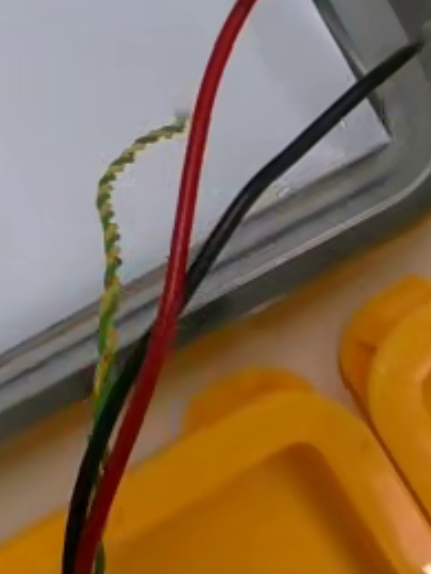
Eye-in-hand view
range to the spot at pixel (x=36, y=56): 29.6cm
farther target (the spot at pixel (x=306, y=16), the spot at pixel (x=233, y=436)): the spot at pixel (x=306, y=16)
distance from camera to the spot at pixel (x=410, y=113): 29.9cm
